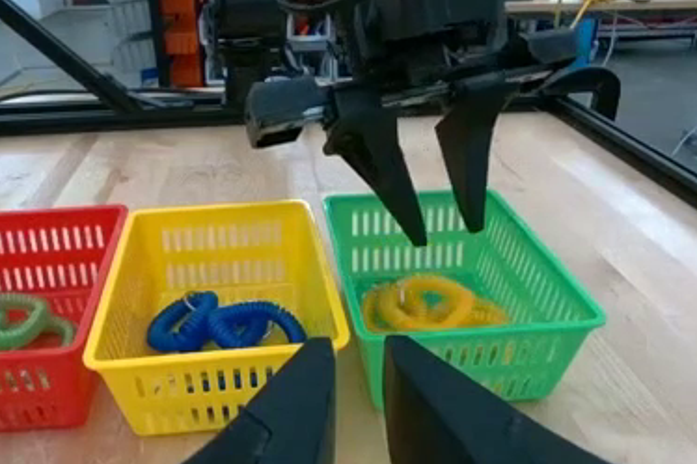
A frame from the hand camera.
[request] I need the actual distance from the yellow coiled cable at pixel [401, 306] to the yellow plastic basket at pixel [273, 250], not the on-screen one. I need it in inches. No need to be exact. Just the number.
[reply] 4
